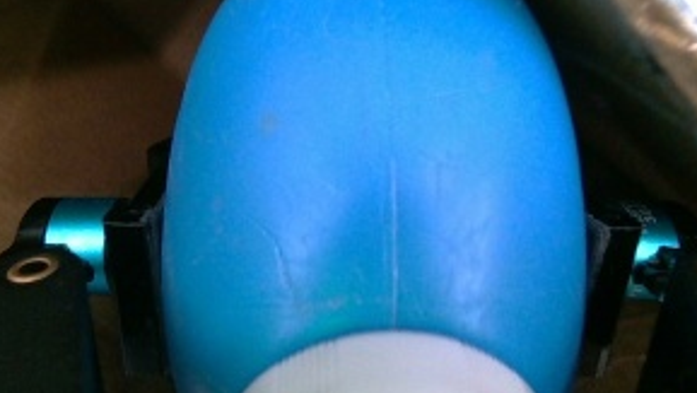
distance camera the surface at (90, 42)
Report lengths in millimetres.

about 171 mm

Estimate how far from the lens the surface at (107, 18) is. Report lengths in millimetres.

about 194 mm

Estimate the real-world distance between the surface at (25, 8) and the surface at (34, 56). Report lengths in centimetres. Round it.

about 3 cm

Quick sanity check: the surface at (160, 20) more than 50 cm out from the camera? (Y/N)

N

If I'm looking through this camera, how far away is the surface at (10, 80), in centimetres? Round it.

about 12 cm

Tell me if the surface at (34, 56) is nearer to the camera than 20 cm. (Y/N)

Y

